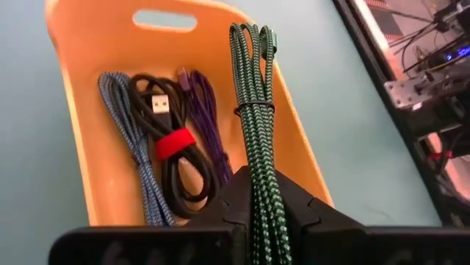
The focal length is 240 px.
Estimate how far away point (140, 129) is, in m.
0.192
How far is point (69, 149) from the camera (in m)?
0.184
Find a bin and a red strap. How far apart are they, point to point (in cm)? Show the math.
Bin: at (101, 43), depth ≈ 16.9 cm
Red strap: at (173, 143), depth ≈ 18.4 cm
Offset in the image plane ≈ 8.7 cm
Depth offset = 18.4 - 16.9 = 1.5 cm
Straight-line distance = √(offset in the image plane² + depth offset²) = √(8.7² + 1.5²) = 8.8 cm
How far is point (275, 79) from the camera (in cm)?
19.0
